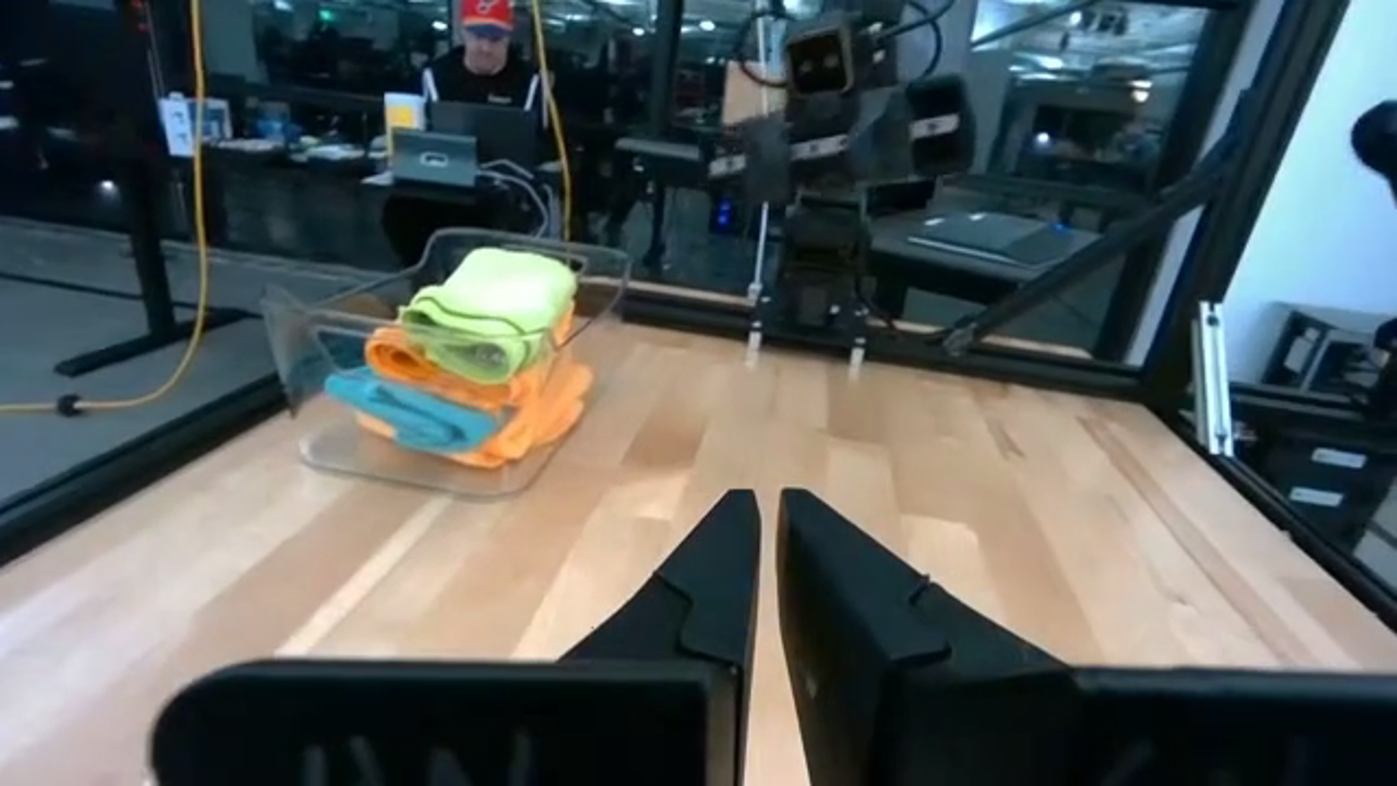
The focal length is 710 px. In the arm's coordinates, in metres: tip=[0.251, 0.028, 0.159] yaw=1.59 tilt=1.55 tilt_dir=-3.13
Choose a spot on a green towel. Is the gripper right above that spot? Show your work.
Green towel: at (503, 302)
Going straight down, the gripper lands: below the picture
Offset right in the picture ≈ -0.128 m
Offset up in the picture ≈ 0.329 m
Picture right, in the arm's axes = (cos(yaw), sin(yaw)) = (cos(1.59), sin(1.59)) = (-0.019, 1.000)
Picture up, in the arm's axes = (-sin(yaw), cos(yaw)) = (-1.000, -0.019)
Move = offset right × picture right + offset up × picture up = -0.128 × (-0.019, 1.000) + 0.329 × (-1.000, -0.019) = (-0.327, -0.134) m
New position = tip + move = (0.251, 0.028) + (-0.327, -0.134) = (-0.076, -0.106) m
Distance to move = √((-0.327)² + (-0.134)²) = 0.353 m
Lined up (within 0.02 m)? 0.353 ≥ 0.02, so no
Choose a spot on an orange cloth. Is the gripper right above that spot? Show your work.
Orange cloth: at (396, 359)
Going straight down, the gripper lands: below the picture
Offset right in the picture ≈ -0.181 m
Offset up in the picture ≈ 0.300 m
Picture right, in the arm's axes = (cos(yaw), sin(yaw)) = (cos(1.59), sin(1.59)) = (-0.019, 1.000)
Picture up, in the arm's axes = (-sin(yaw), cos(yaw)) = (-1.000, -0.019)
Move = offset right × picture right + offset up × picture up = -0.181 × (-0.019, 1.000) + 0.300 × (-1.000, -0.019) = (-0.297, -0.187) m
New position = tip + move = (0.251, 0.028) + (-0.297, -0.187) = (-0.046, -0.159) m
Distance to move = √((-0.297)² + (-0.187)²) = 0.351 m
Lined up (within 0.02 m)? 0.351 ≥ 0.02, so no
